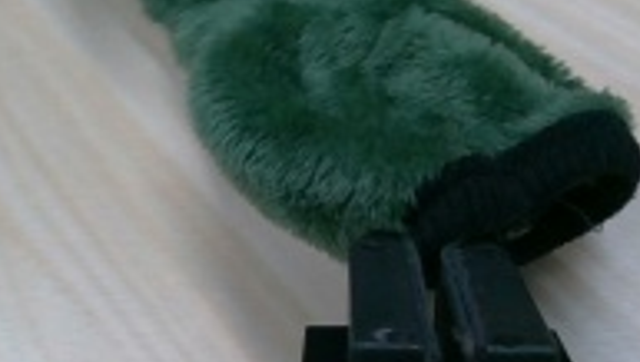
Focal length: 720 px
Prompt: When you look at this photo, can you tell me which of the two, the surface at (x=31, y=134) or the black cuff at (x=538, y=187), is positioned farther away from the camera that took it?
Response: surface at (x=31, y=134)

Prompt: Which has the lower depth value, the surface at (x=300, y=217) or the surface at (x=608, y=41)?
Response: surface at (x=300, y=217)

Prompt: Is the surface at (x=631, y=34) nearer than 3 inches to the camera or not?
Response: nope

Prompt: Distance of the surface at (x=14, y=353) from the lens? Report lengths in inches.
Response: 5.7

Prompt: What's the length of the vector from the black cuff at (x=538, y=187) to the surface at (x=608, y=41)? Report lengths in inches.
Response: 3.2

